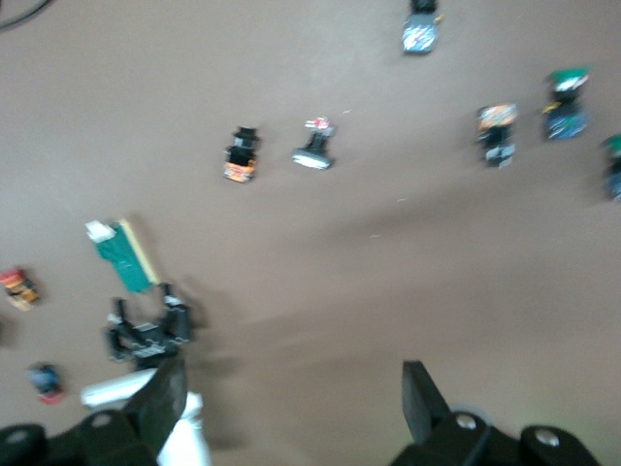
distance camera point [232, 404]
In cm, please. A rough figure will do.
Approx. 73 cm
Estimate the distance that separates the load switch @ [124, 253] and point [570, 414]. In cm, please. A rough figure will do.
Approx. 78 cm
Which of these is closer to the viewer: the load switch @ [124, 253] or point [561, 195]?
Point [561, 195]
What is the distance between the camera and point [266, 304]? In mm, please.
Approx. 641 mm
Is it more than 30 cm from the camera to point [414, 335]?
Yep
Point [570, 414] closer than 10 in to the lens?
Nope
